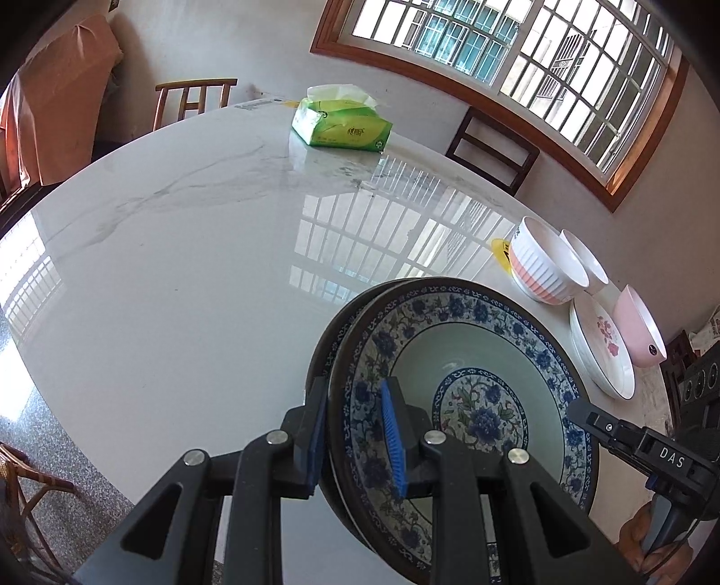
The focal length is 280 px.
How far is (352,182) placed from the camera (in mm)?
311

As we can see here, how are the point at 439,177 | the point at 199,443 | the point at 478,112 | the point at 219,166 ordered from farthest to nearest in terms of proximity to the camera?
1. the point at 478,112
2. the point at 439,177
3. the point at 219,166
4. the point at 199,443

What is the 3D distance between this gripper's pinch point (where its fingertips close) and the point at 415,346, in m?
0.04

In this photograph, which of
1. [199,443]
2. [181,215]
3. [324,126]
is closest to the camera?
[199,443]

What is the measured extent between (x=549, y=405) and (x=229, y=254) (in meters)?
0.27

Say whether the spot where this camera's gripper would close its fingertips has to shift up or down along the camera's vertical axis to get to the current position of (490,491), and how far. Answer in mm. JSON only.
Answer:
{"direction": "down", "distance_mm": 21}

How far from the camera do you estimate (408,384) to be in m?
0.14

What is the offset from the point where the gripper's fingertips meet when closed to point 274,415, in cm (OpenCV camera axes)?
(-4.3, 2.2, 0.5)

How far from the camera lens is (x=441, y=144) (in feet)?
3.10

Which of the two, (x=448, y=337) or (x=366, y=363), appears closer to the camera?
(x=366, y=363)

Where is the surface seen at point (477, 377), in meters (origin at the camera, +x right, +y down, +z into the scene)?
(0.078, 0.043, 0.160)

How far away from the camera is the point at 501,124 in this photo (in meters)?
0.79

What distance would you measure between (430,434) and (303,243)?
18.3 cm

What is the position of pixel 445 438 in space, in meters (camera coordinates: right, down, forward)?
(0.028, 0.040, 0.076)

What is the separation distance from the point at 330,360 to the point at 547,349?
17.2 centimetres

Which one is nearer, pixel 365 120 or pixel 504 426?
pixel 504 426

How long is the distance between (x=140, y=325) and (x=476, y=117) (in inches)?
46.26

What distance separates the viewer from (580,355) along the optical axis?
242mm

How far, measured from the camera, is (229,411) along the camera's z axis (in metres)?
0.13

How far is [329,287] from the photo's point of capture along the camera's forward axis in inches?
7.87

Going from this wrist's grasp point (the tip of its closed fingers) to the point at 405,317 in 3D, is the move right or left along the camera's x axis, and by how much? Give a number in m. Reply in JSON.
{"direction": "right", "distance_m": 0.029}

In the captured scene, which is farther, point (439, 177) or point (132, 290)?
point (439, 177)

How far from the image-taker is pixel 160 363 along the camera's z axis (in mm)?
130

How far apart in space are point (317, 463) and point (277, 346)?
9.6 centimetres

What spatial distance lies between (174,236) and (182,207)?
0.139 ft

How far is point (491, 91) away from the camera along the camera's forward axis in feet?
2.52

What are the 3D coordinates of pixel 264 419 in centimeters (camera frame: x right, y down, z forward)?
(-4.8, 5.8, 13.3)
